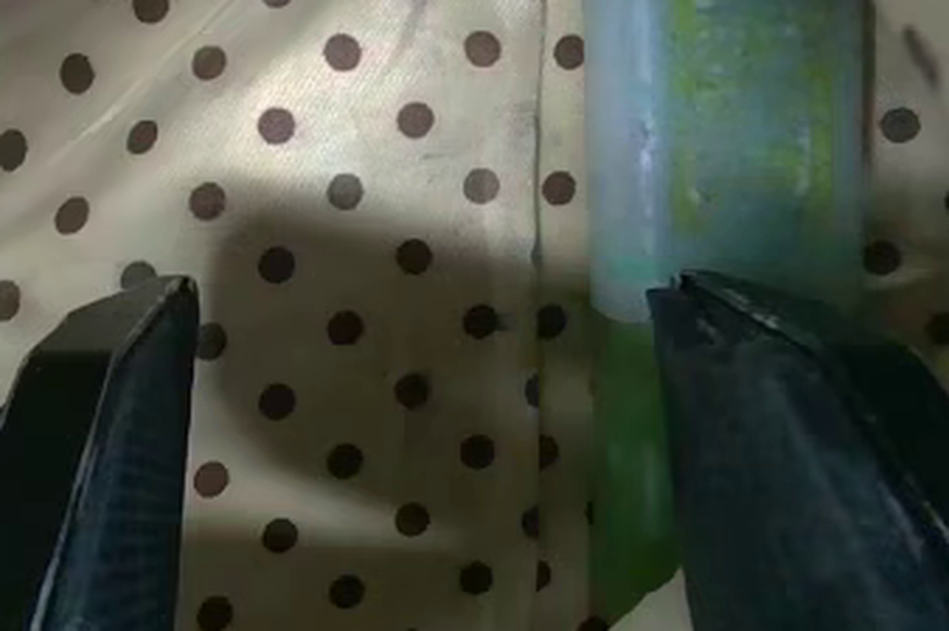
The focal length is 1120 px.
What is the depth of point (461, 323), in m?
0.12
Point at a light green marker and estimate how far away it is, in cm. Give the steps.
Location: (714, 46)
Edge pixels: (589, 139), (866, 132)
Size in the image = √((866 − 589)² + (139 − 132)²) = 277 px
Actual size ≈ 2.6 cm
Depth = focal length × actual size ÷ size in the image = 1120 × 2.6 ÷ 277 = 10.5 cm
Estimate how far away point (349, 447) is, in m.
0.12
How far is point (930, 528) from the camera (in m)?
0.06
